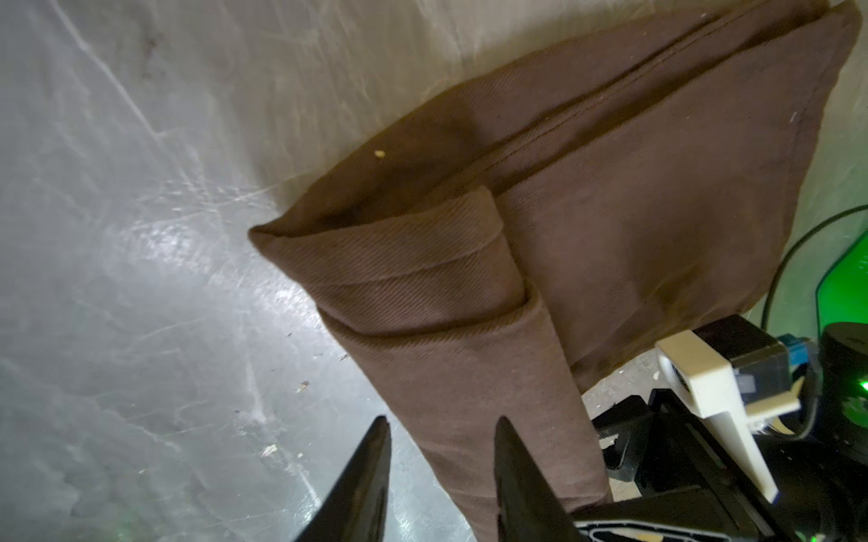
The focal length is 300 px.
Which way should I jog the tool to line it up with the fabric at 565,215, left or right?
right
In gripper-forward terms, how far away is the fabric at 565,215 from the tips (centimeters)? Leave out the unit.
10.3
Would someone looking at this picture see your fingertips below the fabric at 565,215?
yes
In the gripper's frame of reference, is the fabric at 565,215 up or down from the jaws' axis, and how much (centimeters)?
up 3.3
